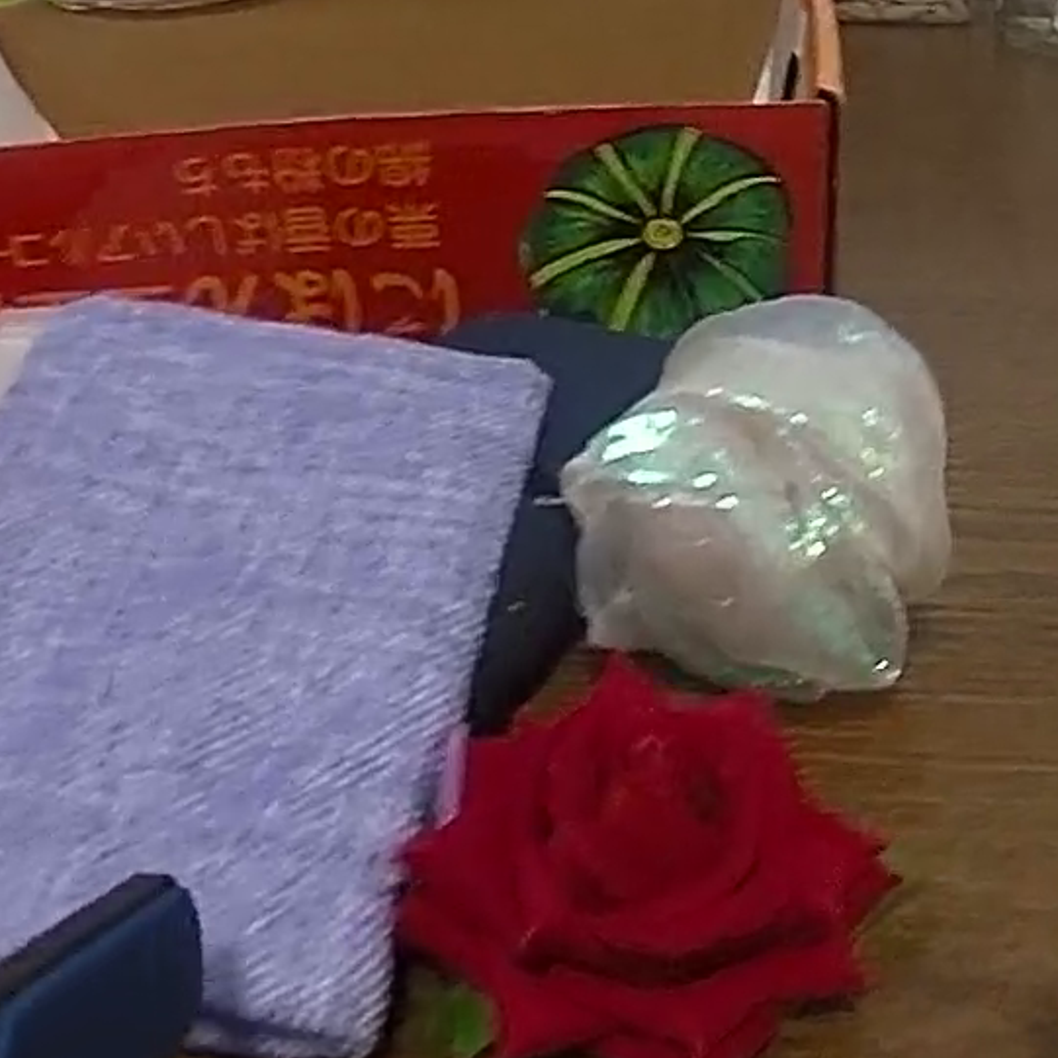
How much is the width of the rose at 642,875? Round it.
roughly 5cm

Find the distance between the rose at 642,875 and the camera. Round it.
That's 17cm.

